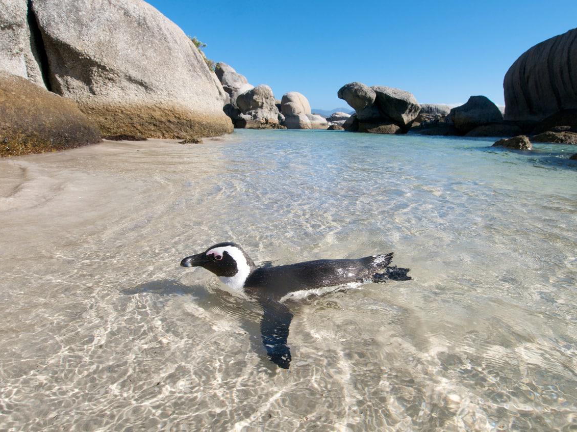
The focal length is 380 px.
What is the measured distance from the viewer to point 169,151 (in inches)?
374

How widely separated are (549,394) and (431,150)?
13.8 meters

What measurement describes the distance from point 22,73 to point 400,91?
2705 centimetres

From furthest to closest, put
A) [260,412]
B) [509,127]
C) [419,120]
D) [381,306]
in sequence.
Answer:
[419,120]
[509,127]
[381,306]
[260,412]

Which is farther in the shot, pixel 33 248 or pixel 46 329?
pixel 33 248

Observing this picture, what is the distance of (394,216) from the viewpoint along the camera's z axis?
4.40 meters

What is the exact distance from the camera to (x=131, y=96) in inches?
445

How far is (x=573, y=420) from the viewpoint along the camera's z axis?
154 cm

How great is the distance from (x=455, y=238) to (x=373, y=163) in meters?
6.22

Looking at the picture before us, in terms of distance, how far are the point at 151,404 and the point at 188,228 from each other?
7.57ft

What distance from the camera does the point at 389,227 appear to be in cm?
401

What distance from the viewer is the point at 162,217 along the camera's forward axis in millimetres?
4082

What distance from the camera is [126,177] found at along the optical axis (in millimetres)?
5907

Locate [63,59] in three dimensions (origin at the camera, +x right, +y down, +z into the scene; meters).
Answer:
(-5.86, -4.10, 10.16)

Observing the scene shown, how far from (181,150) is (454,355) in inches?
360

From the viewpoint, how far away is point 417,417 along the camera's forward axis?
5.12 feet

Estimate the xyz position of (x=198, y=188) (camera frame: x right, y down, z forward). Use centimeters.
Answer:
(-128, -40, 553)

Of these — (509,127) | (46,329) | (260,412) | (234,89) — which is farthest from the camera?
(234,89)

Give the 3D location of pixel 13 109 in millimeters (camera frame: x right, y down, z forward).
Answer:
(-5321, -2073, 7571)

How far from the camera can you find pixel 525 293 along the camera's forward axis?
2603mm

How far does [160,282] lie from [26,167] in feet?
16.2

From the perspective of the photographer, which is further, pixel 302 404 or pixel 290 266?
pixel 290 266
